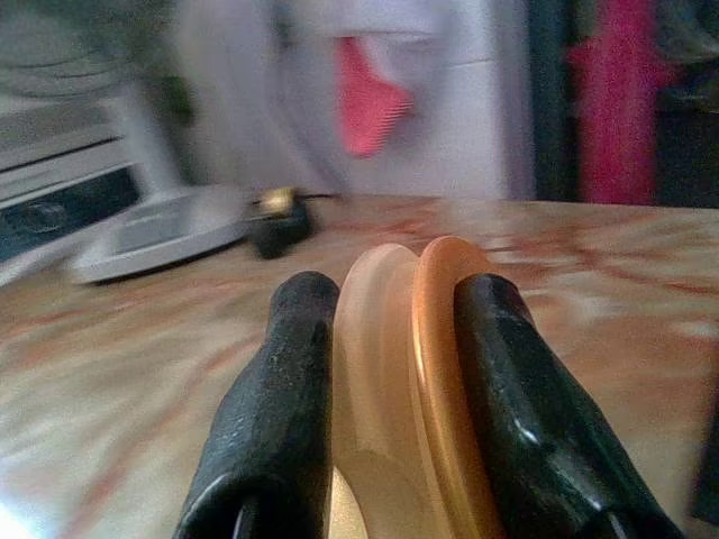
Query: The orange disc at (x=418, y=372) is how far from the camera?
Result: 0.075 meters
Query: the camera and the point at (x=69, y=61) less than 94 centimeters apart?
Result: yes
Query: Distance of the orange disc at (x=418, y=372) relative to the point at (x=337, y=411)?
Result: 0.015 meters
